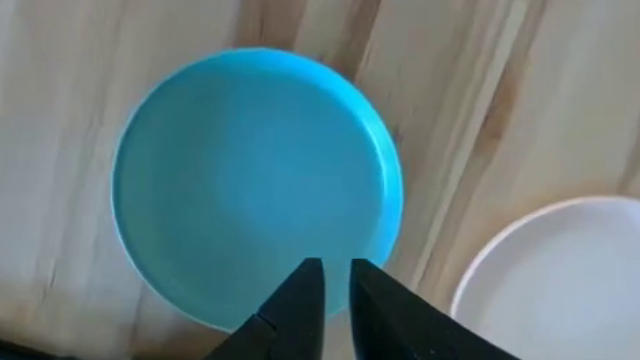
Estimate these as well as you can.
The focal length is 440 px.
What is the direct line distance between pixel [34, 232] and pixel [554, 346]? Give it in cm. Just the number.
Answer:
38.2
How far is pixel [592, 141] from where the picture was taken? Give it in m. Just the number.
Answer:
0.300
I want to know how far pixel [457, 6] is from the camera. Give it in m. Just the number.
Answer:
0.284
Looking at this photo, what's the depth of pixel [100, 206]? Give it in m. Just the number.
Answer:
0.299
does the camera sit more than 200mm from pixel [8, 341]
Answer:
yes
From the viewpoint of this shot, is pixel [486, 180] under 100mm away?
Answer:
no
